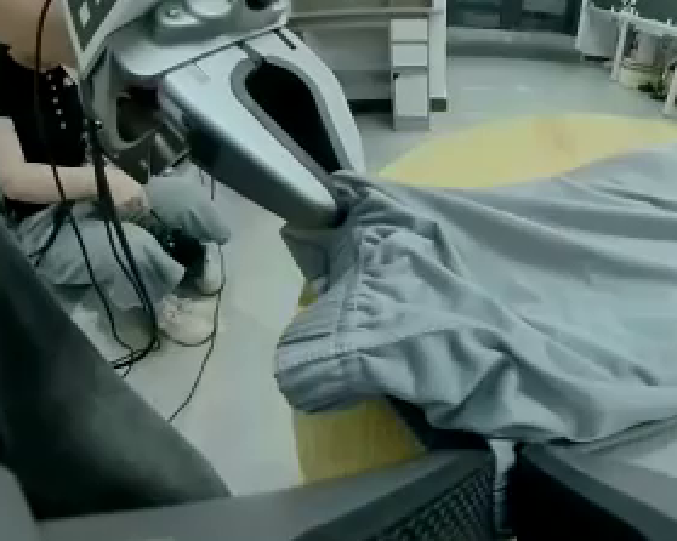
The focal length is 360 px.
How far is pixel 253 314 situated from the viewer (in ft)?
4.25

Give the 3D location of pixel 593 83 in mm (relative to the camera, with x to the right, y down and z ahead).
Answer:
(2439, -2026, 2911)

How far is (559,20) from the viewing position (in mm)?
3759

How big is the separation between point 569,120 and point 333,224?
35.4 cm

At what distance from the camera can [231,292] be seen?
1.40 m

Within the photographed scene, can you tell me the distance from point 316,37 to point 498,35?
329.5cm

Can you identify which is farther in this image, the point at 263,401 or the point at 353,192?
the point at 263,401

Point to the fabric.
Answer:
(634, 297)

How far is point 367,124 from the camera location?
2426mm

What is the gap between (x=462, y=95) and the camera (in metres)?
2.75

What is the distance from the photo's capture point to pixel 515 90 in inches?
109.37

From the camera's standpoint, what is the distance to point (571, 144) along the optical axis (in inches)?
12.36

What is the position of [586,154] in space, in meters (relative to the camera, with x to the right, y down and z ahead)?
(0.234, -0.121, 0.296)

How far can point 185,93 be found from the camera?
0.535 ft

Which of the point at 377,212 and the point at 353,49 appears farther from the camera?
the point at 353,49

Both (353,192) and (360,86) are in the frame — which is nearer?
(353,192)

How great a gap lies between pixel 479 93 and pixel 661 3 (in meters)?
1.93

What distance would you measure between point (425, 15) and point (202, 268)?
1.77 meters
